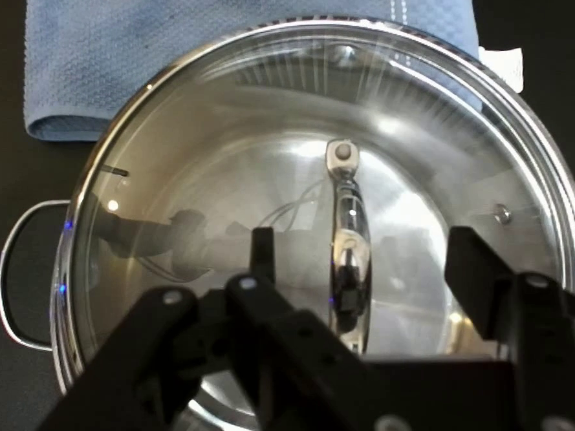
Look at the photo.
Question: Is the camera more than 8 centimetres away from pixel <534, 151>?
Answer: yes

